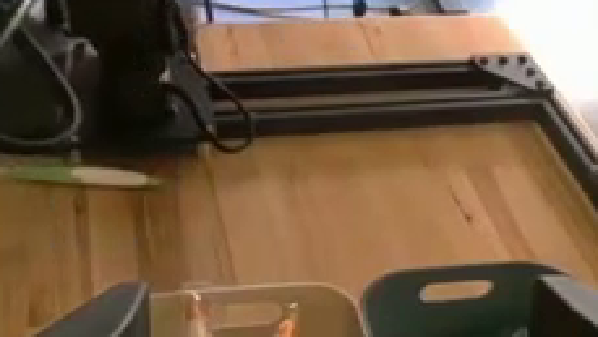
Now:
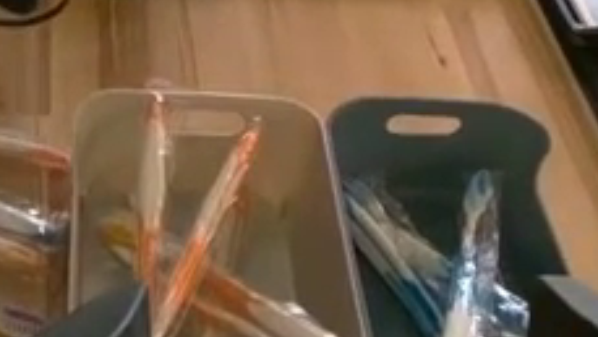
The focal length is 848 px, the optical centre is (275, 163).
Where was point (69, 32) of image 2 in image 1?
[106, 236]
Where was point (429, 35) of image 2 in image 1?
[452, 193]
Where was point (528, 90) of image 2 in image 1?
[557, 236]
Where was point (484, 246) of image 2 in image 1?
out of view
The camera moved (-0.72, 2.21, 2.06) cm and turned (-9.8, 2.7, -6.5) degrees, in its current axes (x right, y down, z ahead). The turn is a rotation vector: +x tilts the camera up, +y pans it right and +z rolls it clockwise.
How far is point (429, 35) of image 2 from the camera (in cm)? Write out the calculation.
In image 1: (452, 193)
Lens distortion: small
Without the rotation = (452, 193) rotated by (9.8, -2.7, 6.5) degrees = (415, 66)
Shift in y = 66 - 35 = 31 px
Pixels from centre = 66 - 163 = -97 px
Depth = (focal length · move down - pixels from centre · move ahead) / shift = (848 · 2.21 - (-97) · 2.06) / 31 = (1874.08 - (-199.82)) / 31 = 2073.9 / 31 = 66.9 cm
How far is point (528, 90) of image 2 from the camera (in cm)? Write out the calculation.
In image 1: (557, 236)
Lens distortion: small
Without the rotation = (557, 236) rotated by (9.8, -2.7, 6.5) degrees = (511, 120)
Shift in y = 120 - 90 = 30 px
Pixels from centre = 120 - 163 = -43 px
Depth = (focal length · move down - pixels from centre · move ahead) / shift = (848 · 2.21 - (-43) · 2.06) / 30 = (1874.08 - (-88.58)) / 30 = 1962.66 / 30 = 65.4 cm
